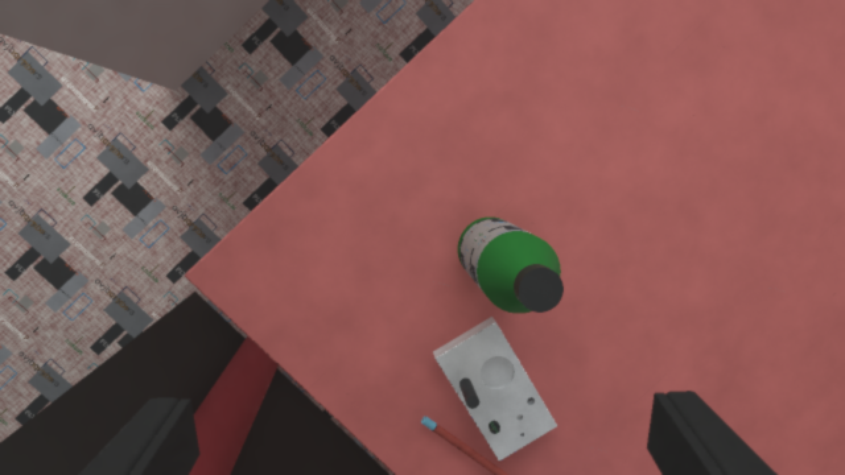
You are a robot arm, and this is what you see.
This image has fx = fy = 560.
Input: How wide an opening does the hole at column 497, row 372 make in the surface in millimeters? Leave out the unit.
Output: 33
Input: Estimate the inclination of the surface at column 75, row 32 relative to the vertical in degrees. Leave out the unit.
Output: 0
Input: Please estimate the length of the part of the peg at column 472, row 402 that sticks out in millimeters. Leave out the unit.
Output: 39
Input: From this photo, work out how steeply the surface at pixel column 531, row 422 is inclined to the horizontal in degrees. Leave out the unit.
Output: 0
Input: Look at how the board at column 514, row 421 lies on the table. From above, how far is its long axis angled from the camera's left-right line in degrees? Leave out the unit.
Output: 59
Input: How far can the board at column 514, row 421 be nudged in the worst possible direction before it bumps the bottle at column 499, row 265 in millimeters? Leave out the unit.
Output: 36
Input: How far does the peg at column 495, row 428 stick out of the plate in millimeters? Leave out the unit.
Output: 6
